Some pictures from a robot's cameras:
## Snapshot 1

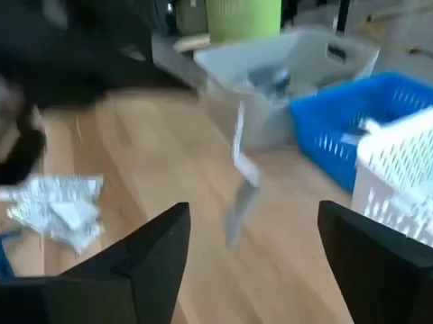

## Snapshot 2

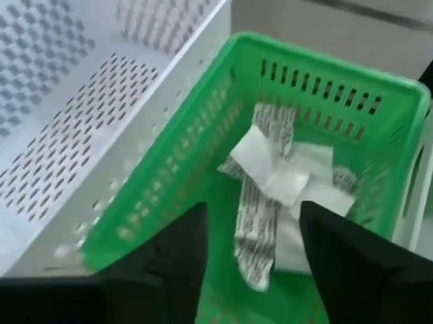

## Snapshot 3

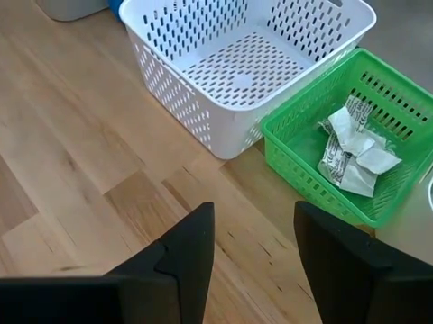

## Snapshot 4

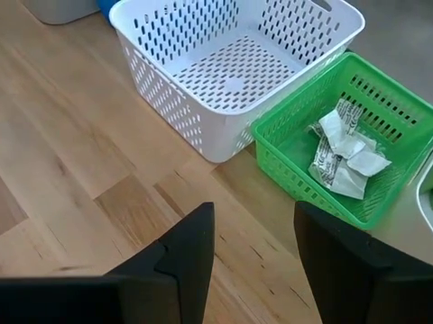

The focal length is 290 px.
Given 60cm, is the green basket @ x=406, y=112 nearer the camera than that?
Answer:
yes
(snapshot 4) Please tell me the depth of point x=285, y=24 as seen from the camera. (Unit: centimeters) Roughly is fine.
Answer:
33
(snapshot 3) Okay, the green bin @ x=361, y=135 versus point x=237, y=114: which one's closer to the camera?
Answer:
point x=237, y=114
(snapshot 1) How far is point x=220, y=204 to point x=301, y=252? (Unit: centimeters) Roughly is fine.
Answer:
9
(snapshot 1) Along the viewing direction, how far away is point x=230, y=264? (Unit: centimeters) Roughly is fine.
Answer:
23
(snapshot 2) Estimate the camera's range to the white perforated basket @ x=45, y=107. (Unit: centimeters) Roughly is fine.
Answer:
24
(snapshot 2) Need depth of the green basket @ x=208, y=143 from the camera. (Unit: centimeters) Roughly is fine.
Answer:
18
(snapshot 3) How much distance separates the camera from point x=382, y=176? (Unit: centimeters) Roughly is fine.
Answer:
27
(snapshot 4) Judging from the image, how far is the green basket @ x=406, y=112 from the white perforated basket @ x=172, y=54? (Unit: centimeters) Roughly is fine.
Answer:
24
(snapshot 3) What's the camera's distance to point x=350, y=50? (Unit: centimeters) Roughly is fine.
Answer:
27
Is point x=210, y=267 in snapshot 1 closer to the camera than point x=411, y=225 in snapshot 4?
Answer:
no
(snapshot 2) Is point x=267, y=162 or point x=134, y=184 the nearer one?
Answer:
point x=134, y=184
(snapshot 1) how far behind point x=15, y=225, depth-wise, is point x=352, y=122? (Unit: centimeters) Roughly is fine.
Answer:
7
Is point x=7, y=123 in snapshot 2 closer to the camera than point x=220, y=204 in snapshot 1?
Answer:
yes
